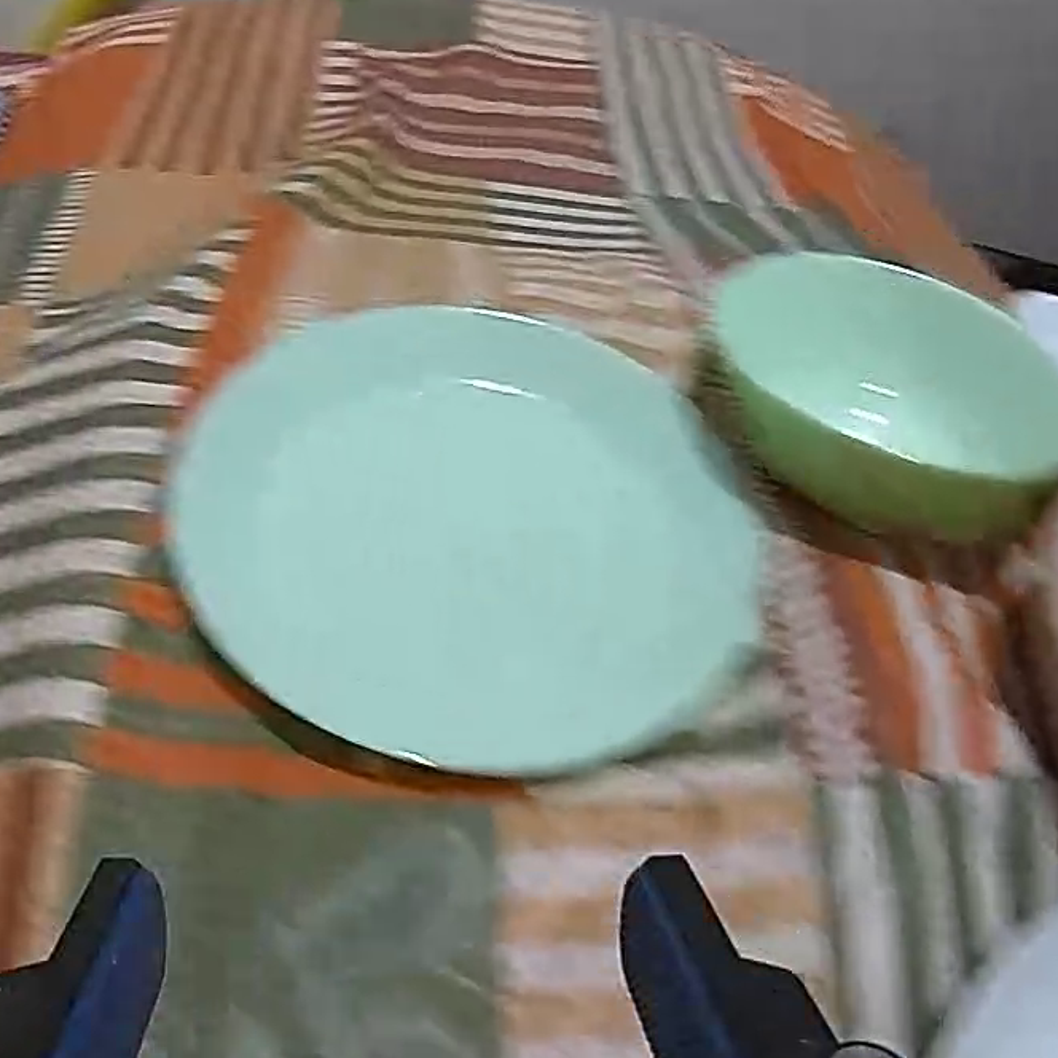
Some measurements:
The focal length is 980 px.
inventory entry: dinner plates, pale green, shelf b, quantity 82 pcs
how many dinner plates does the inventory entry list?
82 pcs
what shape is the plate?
the plate is round.
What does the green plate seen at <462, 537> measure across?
18.2 cm
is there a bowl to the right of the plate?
yes, there's a green bowl to the right of it.
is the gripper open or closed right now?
it's open
